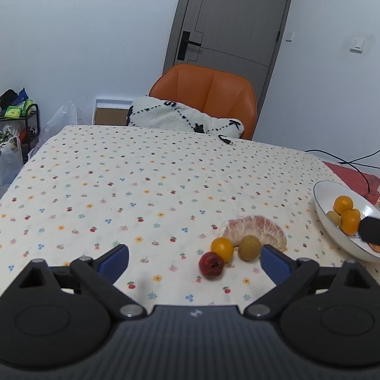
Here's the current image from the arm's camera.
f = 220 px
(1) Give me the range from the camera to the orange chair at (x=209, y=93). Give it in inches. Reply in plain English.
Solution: The distance from the camera to the orange chair at (x=209, y=93) is 36.9 inches.
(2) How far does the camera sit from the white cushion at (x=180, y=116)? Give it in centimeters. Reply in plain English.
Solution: Along the camera's viewing axis, the white cushion at (x=180, y=116) is 84.3 centimeters out.
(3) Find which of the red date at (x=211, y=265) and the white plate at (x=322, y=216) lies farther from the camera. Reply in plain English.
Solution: Between the red date at (x=211, y=265) and the white plate at (x=322, y=216), the one lying at greater depth is the white plate.
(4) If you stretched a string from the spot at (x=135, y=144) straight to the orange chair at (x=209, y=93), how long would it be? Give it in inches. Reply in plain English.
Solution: Going straight from the spot at (x=135, y=144) to the orange chair at (x=209, y=93) covers 26.0 inches.
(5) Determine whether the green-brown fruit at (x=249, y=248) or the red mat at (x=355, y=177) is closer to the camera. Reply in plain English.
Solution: Weighing the green-brown fruit at (x=249, y=248) against the red mat at (x=355, y=177) for camera distance, the nearer is the green-brown fruit.
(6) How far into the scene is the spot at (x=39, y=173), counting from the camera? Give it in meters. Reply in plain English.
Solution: The distance between the lens and the spot at (x=39, y=173) is 0.281 meters.
